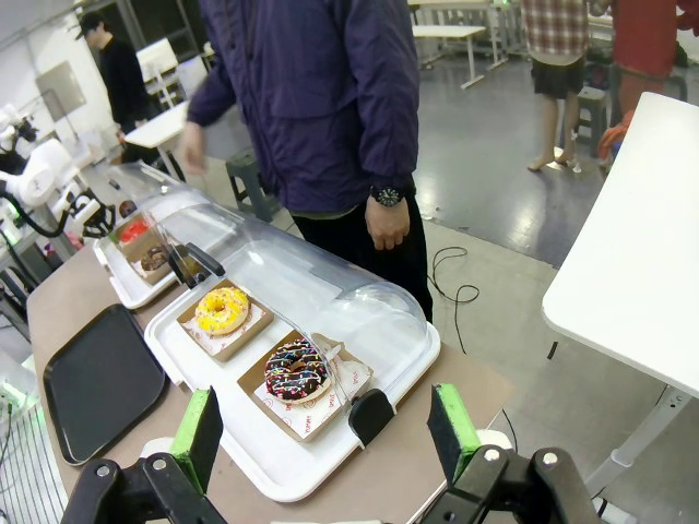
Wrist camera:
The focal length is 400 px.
Input: The spot at (520, 419) — depth?
Output: 121.5 centimetres.
Input: Could you estimate how far the spot at (318, 459) is from the camera?
Output: 44.3 centimetres.
Input: How far is the spot at (48, 116) from me, looking through this camera?
Output: 386.1 centimetres.
Input: the depth at the spot at (581, 459)?
Output: 103.9 centimetres.
Input: How much distance separates the camera from the spot at (180, 319)?
Output: 66.6 centimetres.
Input: Please identify which of the spot at (506, 142) and the spot at (135, 288) is nearest the camera.
Output: The spot at (135, 288).
